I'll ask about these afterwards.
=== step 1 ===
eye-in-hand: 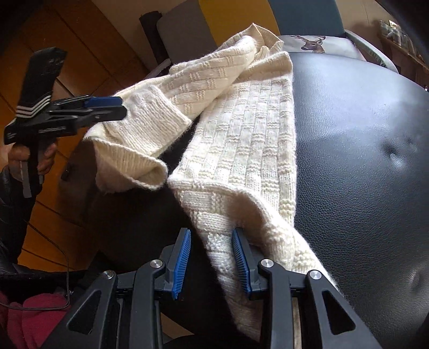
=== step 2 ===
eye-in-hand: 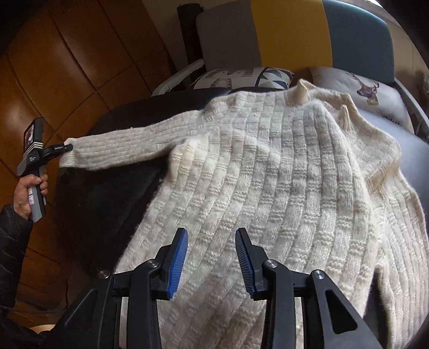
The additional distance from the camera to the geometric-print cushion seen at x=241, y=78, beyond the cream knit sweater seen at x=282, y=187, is 421 mm.
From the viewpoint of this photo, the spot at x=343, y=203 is 133 mm away.
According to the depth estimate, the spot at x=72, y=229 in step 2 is 257 mm from the camera.
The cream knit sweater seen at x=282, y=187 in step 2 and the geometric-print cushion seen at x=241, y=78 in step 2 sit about 631 mm from each other.
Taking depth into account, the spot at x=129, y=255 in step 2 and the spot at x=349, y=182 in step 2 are 281 mm apart.
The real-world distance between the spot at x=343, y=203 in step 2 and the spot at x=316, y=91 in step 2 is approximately 233 mm.
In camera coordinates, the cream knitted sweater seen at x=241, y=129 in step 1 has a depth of 176 mm.
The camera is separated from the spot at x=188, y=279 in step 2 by 146 mm.
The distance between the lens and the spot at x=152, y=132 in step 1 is 185 mm.
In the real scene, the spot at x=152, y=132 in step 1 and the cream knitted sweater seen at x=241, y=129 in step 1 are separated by 107 mm, point to point.
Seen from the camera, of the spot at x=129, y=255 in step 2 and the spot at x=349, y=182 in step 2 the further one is the spot at x=129, y=255 in step 2.
